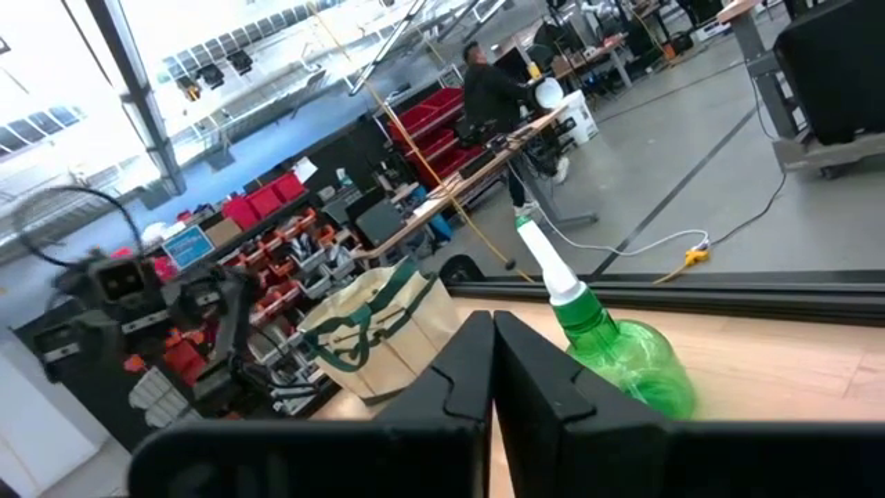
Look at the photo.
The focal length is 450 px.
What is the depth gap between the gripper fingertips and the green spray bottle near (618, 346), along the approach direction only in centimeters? Along where the gripper points, the separation between its tips and the green spray bottle near (618, 346) is 17.5 cm.
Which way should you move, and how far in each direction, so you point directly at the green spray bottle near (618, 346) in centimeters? Centering the claw on the green spray bottle near (618, 346) means moving it 11.1 cm to the right and 11.6 cm down.
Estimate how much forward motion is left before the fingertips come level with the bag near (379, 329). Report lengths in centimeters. Only counting the approach direction, the bag near (379, 329) is forward of the fingertip plane by 37.4 cm.
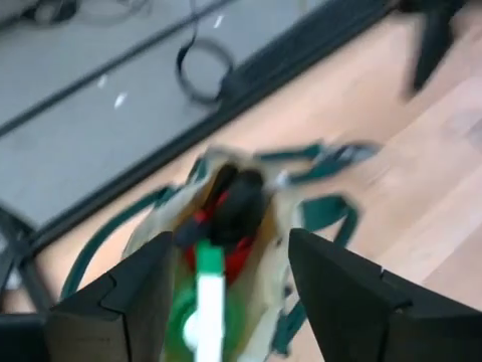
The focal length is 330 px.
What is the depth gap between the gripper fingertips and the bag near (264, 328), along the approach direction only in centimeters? Along where the gripper points, the separation between its tips and the bag near (264, 328) is 8.1 cm.
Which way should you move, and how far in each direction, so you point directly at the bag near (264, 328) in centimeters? Centering the claw on the bag near (264, 328) means moving it 3.5 cm to the right and 11.5 cm down.
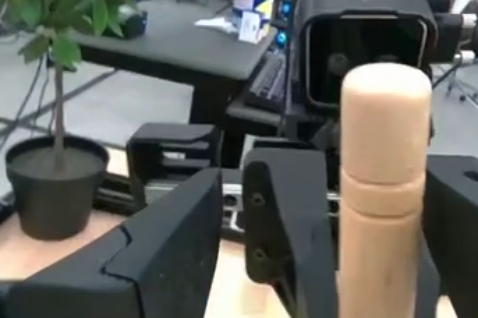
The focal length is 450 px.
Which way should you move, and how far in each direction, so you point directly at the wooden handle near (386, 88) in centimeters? Centering the claw on the wooden handle near (386, 88) means moving it 1.0 cm to the right and 3.0 cm up.
